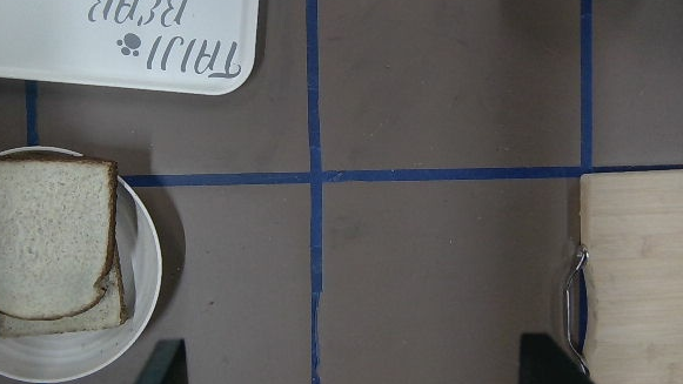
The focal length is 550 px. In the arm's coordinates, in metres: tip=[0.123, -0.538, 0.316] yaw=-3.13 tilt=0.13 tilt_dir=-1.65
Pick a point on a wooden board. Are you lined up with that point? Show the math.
Wooden board: pixel (631, 210)
Where the gripper would land: (321, 223)
Gap right in the image ≈ 0.265 m
Gap up in the image ≈ 0.006 m
Image right, in the arm's axes = (cos(yaw), sin(yaw)) = (cos(-3.13), sin(-3.13)) = (-1.000, -0.012)
Image up, in the arm's axes = (-sin(yaw), cos(yaw)) = (0.012, -1.000)
Move = gap right × image right + gap up × image up = 0.265 × (-1.000, -0.012) + 0.006 × (0.012, -1.000) = (-0.265, -0.009) m
New position = tip + move = (0.123, -0.538) + (-0.265, -0.009) = (-0.142, -0.547) m
Length of the move = √((-0.265)² + (-0.009)²) = 0.265 m
Lined up (within 0.02 m)? 0.265 ≥ 0.02, so no
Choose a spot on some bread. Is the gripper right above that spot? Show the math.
Bread: pixel (44, 224)
Where the gripper would land: (321, 223)
Gap right in the image ≈ -0.221 m
Gap up in the image ≈ 0.010 m
Image right, in the arm's axes = (cos(yaw), sin(yaw)) = (cos(-3.13), sin(-3.13)) = (-1.000, -0.012)
Image up, in the arm's axes = (-sin(yaw), cos(yaw)) = (0.012, -1.000)
Move = gap right × image right + gap up × image up = -0.221 × (-1.000, -0.012) + 0.010 × (0.012, -1.000) = (0.221, -0.007) m
New position = tip + move = (0.123, -0.538) + (0.221, -0.007) = (0.344, -0.545) m
Length of the move = √(0.221² + (-0.007)²) = 0.221 m
Lined up (within 0.02 m)? 0.221 ≥ 0.02, so no
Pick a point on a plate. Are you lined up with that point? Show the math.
Plate: pixel (57, 357)
Where the gripper would land: (321, 223)
Gap right in the image ≈ -0.232 m
Gap up in the image ≈ -0.111 m
Image right, in the arm's axes = (cos(yaw), sin(yaw)) = (cos(-3.13), sin(-3.13)) = (-1.000, -0.012)
Image up, in the arm's axes = (-sin(yaw), cos(yaw)) = (0.012, -1.000)
Move = gap right × image right + gap up × image up = -0.232 × (-1.000, -0.012) + (-0.111) × (0.012, -1.000) = (0.231, 0.114) m
New position = tip + move = (0.123, -0.538) + (0.231, 0.114) = (0.354, -0.424) m
Length of the move = √(0.231² + 0.114²) = 0.258 m
Lined up (within 0.02 m)? 0.258 ≥ 0.02, so no
